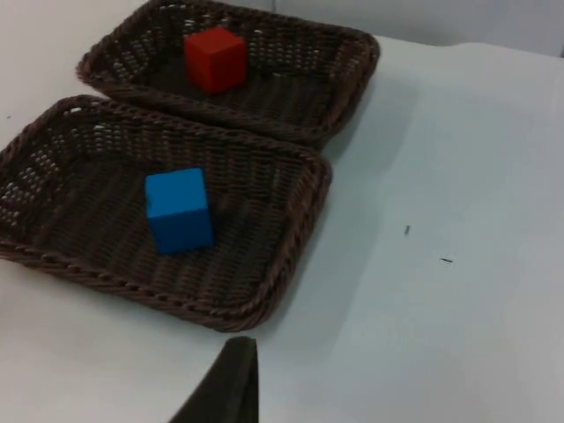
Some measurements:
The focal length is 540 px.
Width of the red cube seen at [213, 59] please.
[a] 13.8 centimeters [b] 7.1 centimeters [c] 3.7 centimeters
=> [b]
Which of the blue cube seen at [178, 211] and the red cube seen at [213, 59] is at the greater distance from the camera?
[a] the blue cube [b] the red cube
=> [b]
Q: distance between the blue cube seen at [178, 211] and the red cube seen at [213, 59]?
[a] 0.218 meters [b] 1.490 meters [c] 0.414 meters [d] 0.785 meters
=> [a]
